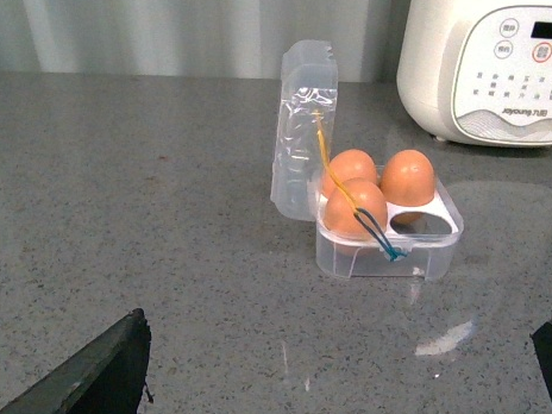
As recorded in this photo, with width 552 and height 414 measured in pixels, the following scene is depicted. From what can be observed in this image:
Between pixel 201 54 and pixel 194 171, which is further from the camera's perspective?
pixel 201 54

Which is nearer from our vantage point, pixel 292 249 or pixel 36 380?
pixel 36 380

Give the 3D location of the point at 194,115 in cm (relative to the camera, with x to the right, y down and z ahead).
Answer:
(-9.9, -11.1, 59.2)

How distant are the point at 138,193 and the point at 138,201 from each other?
1.5cm

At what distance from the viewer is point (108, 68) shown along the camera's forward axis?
73.7 centimetres

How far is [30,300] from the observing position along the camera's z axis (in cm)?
29.6

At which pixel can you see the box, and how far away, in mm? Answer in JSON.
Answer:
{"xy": [390, 232], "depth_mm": 305}

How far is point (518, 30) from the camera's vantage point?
16.88 inches

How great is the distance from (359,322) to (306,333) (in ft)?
0.112

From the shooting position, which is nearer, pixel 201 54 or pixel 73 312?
pixel 73 312

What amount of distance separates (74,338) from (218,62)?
54.8 cm

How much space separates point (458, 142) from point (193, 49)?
1.370ft

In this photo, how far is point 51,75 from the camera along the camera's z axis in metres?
0.723

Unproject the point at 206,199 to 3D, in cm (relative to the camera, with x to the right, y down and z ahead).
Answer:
(-5.9, -0.6, 40.9)

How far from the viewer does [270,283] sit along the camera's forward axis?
1.028 ft

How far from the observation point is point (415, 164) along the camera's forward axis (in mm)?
345

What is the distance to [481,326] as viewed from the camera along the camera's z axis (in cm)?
28.2

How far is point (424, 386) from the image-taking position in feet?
0.797
